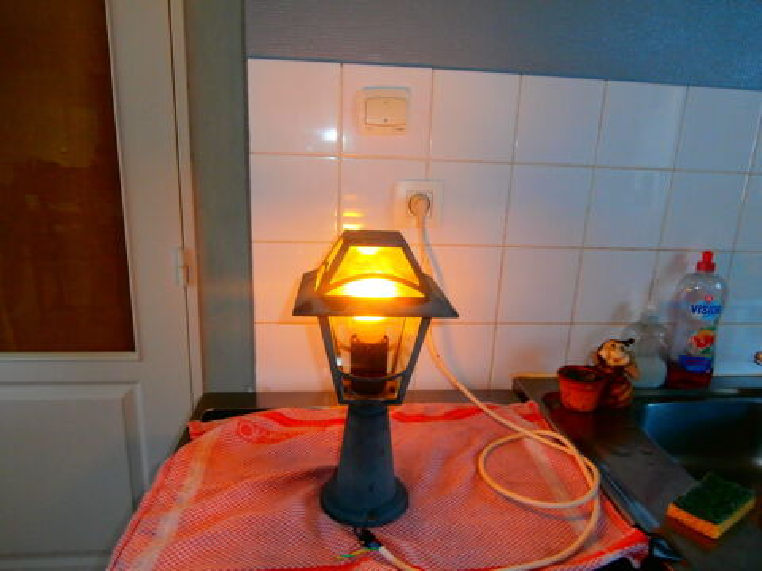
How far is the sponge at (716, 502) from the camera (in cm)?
68.1
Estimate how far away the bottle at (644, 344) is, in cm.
100.6
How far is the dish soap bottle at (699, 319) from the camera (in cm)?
100.4
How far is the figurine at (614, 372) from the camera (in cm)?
95.3
